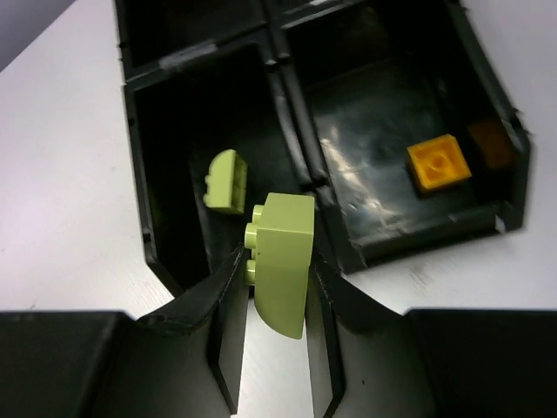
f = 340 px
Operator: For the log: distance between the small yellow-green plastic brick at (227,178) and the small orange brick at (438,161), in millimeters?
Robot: 158 mm or so.
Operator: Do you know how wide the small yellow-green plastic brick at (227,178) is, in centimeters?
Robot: Close to 3.5 cm.
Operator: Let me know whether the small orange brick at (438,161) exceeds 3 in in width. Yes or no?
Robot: No
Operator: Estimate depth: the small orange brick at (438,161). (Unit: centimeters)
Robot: 24.7 cm from the camera.
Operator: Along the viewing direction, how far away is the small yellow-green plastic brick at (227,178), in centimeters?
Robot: The camera is 27.2 cm from the small yellow-green plastic brick at (227,178).
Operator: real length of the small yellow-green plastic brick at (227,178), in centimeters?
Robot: I'd say 5.0 cm.
